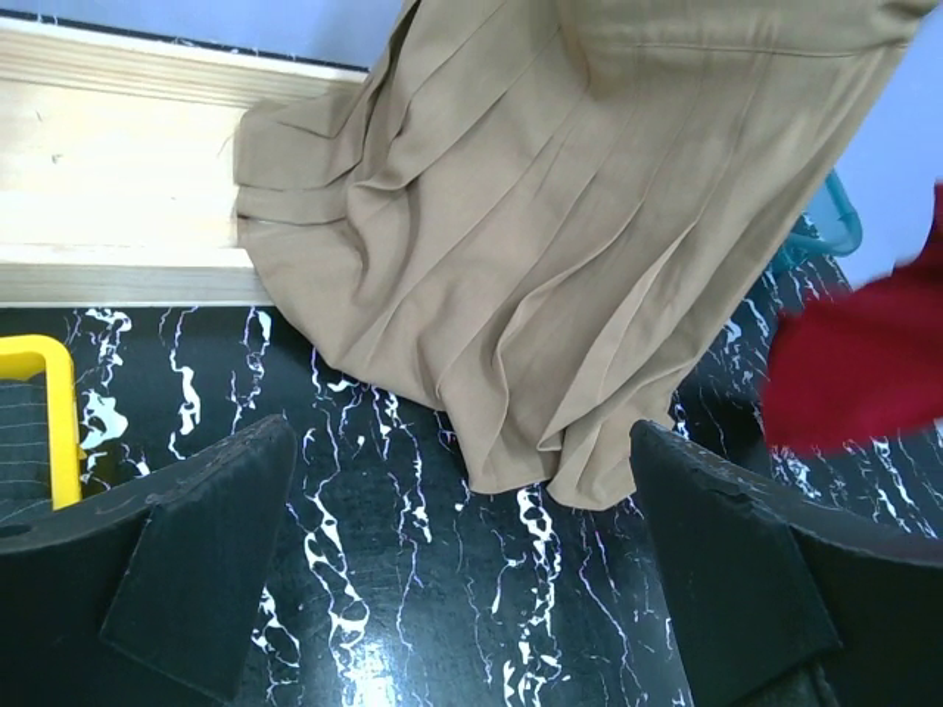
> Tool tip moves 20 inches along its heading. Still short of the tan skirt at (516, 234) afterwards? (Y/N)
N
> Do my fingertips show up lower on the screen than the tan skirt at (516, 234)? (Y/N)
Y
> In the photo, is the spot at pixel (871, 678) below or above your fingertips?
below
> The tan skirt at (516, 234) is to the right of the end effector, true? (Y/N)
Y
